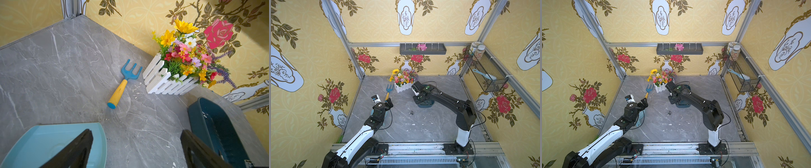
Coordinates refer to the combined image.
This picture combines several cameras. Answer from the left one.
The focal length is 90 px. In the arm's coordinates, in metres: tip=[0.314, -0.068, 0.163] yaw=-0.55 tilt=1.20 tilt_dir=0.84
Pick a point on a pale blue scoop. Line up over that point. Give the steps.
Pale blue scoop: at (43, 145)
Spot straight below the gripper: (107, 150)
Offset right in the picture ≈ -0.113 m
Offset up in the picture ≈ 0.004 m
Picture right, in the arm's axes = (cos(yaw), sin(yaw)) = (cos(-0.55), sin(-0.55)) = (0.853, -0.523)
Picture up, in the arm's axes = (-sin(yaw), cos(yaw)) = (0.523, 0.853)
Move = offset right × picture right + offset up × picture up = -0.113 × (0.853, -0.523) + 0.004 × (0.523, 0.853) = (-0.094, 0.063) m
New position = tip + move = (0.314, -0.068) + (-0.094, 0.063) = (0.220, -0.005) m
Distance to move = √((-0.094)² + 0.063²) = 0.113 m
Lined up before moving (within 0.02 m)? 0.113 ≥ 0.02, so no
